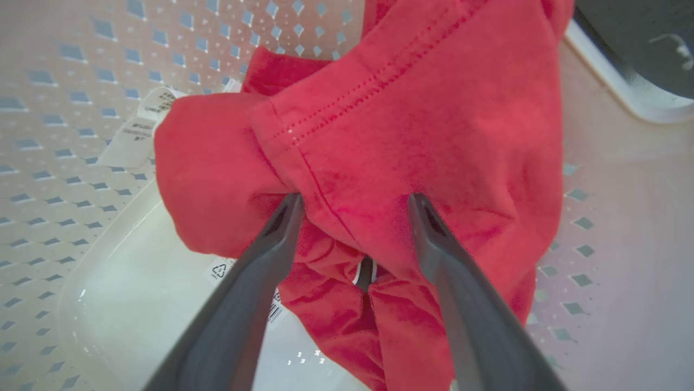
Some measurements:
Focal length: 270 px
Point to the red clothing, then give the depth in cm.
column 412, row 120, 9 cm

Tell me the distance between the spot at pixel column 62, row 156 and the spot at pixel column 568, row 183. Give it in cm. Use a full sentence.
A string stretched from the spot at pixel column 62, row 156 to the spot at pixel column 568, row 183 would measure 21 cm.

